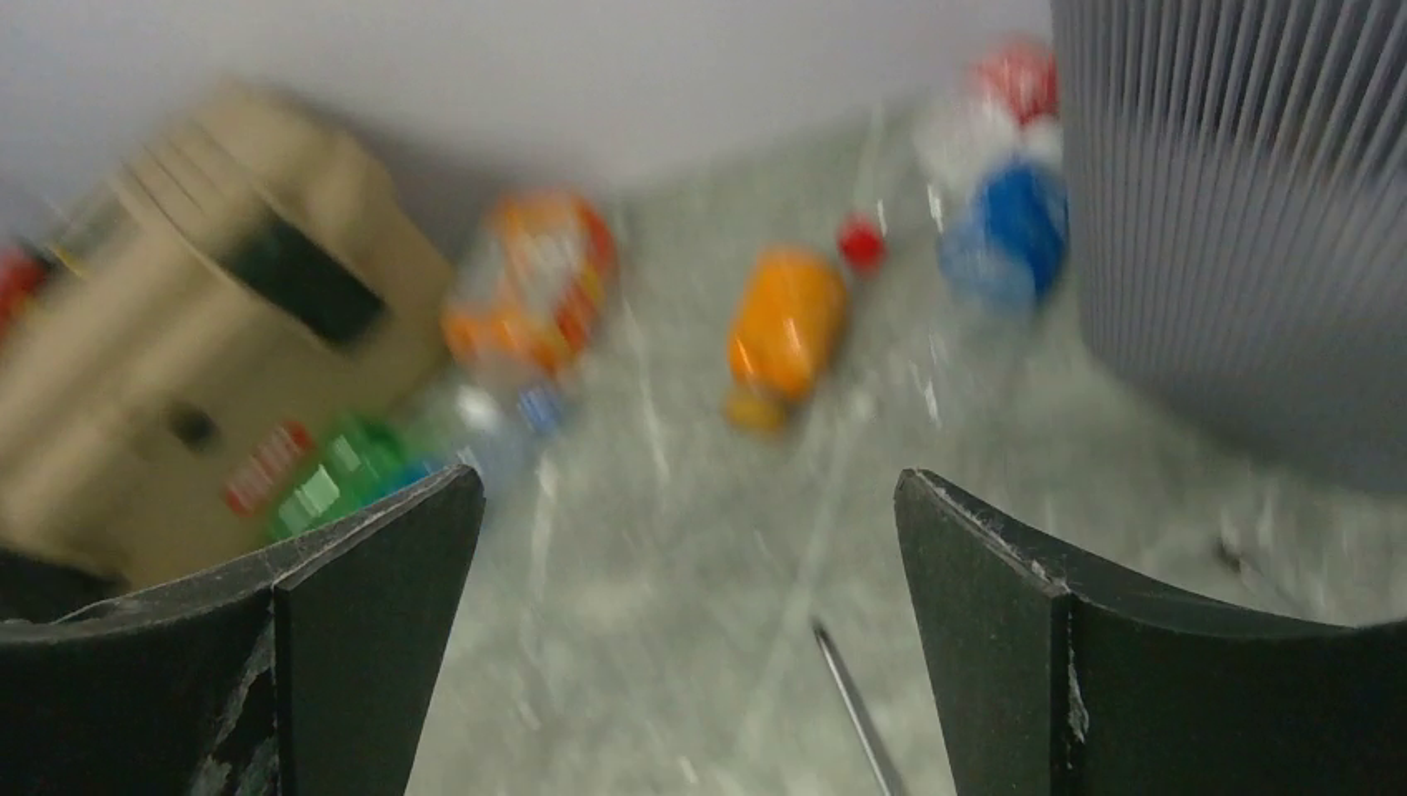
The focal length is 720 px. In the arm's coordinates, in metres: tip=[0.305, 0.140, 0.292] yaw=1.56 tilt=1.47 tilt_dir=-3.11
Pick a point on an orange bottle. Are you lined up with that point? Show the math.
Orange bottle: pixel (788, 324)
Spot straight below the gripper: (932, 719)
Error right in the picture ≈ -0.044 m
Error up in the picture ≈ 0.230 m
Picture right, in the arm's axes = (cos(yaw), sin(yaw)) = (cos(1.56), sin(1.56)) = (0.011, 1.000)
Picture up, in the arm's axes = (-sin(yaw), cos(yaw)) = (-1.000, 0.011)
Move = error right · picture right + error up · picture up = -0.044 · (0.011, 1.000) + 0.230 · (-1.000, 0.011) = (-0.230, -0.041) m
Target = tip + move = (0.305, 0.140) + (-0.230, -0.041) = (0.075, 0.099) m
Length of the move = √((-0.230)² + (-0.041)²) = 0.234 m
Lined up (within 0.02 m)? 0.234 ≥ 0.02, so no
